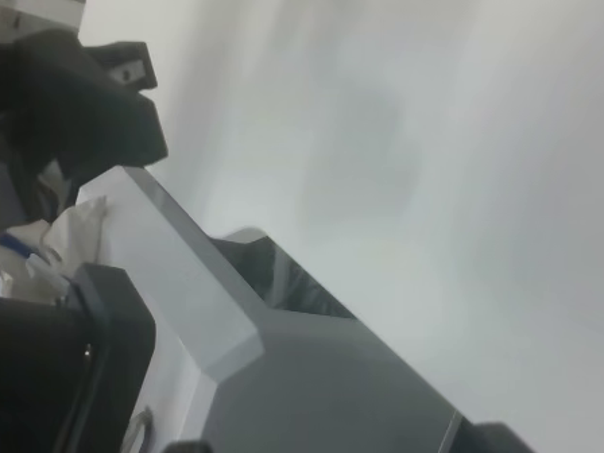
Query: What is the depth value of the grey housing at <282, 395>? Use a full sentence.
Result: Along the camera's viewing axis, the grey housing at <282, 395> is 0.92 m out.
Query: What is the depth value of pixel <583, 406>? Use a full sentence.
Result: Along the camera's viewing axis, pixel <583, 406> is 0.19 m out.
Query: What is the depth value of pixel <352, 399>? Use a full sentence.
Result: Along the camera's viewing axis, pixel <352, 399> is 0.97 m out.
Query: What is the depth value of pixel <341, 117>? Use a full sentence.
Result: Along the camera's viewing axis, pixel <341, 117> is 0.31 m out.
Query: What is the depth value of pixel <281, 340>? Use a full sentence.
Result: Along the camera's viewing axis, pixel <281, 340> is 0.90 m out.
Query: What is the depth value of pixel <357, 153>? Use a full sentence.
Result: Along the camera's viewing axis, pixel <357, 153> is 0.29 m out.
